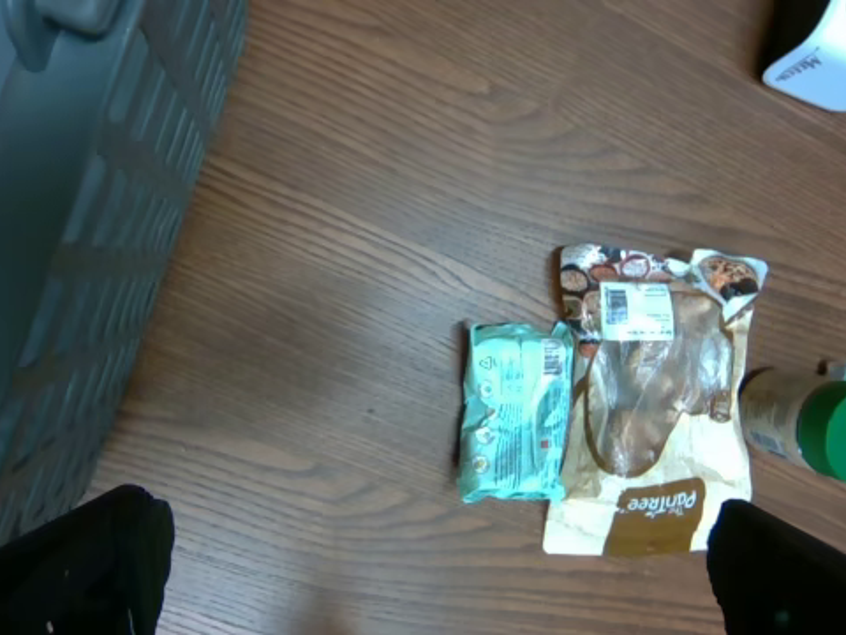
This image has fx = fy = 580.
A hand sweeping in sideways from the left side of the frame would come level with which one first, the jar or the pale green packet seen at <519, 367>?
the pale green packet

Would a small rightward step of the gripper, as seen by the wrist camera, shrink its side-to-side gap to the jar?
yes

